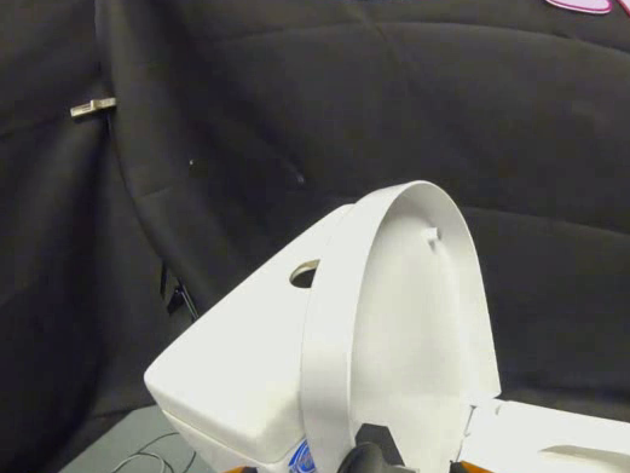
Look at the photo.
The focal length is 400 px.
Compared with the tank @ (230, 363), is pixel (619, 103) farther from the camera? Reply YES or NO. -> YES.
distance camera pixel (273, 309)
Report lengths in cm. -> 32.1 centimeters.
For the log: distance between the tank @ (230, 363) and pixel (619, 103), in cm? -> 70.8 centimeters.
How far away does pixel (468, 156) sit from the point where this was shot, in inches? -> 25.8 inches.
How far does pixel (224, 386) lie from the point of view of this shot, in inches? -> 9.5 inches.
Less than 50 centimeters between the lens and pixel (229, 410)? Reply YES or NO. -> YES.
